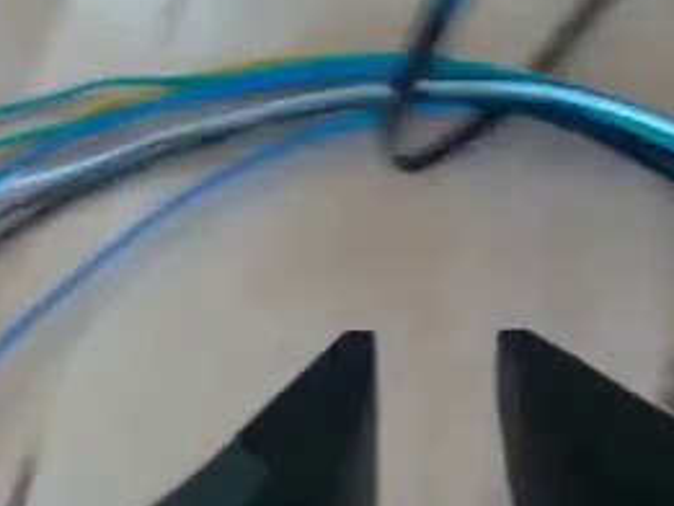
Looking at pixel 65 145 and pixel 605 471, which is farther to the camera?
pixel 65 145

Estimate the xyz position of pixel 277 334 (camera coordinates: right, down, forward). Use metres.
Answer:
(-0.013, 0.018, 0.187)

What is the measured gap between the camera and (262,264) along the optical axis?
19.6cm

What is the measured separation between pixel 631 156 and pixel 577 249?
0.024 metres

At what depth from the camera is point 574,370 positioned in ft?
0.293

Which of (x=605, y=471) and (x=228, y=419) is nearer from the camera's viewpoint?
(x=605, y=471)

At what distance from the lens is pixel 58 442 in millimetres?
194

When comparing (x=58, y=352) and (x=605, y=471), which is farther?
(x=58, y=352)

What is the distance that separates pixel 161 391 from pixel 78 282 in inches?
1.62

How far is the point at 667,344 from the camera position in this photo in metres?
0.157

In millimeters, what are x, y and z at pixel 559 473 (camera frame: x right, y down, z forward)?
(22, 22, 82)

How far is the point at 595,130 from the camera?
7.04 inches

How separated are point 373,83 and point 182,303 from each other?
0.232ft

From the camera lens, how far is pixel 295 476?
6.6cm

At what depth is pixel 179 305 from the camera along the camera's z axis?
199 mm

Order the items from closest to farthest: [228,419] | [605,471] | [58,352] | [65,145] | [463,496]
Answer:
1. [605,471]
2. [463,496]
3. [228,419]
4. [58,352]
5. [65,145]

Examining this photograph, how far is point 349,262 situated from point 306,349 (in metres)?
0.022

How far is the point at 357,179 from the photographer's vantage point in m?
0.197

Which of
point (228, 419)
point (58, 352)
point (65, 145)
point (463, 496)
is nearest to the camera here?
point (463, 496)

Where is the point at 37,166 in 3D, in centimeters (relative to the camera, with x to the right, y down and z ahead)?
(-8.3, -2.4, 23.3)

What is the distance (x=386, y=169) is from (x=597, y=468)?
12.9cm

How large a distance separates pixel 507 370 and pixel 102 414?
121 mm

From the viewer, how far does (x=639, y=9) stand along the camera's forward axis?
191mm
